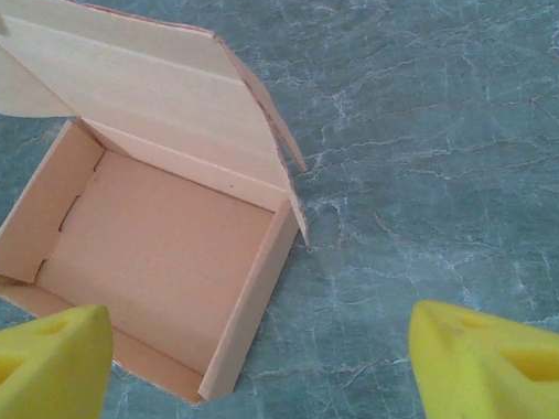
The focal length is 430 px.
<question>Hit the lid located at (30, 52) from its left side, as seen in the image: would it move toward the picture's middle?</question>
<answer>yes</answer>
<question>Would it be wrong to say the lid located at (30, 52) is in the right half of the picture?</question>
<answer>yes</answer>
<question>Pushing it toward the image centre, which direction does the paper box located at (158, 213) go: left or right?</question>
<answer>right</answer>
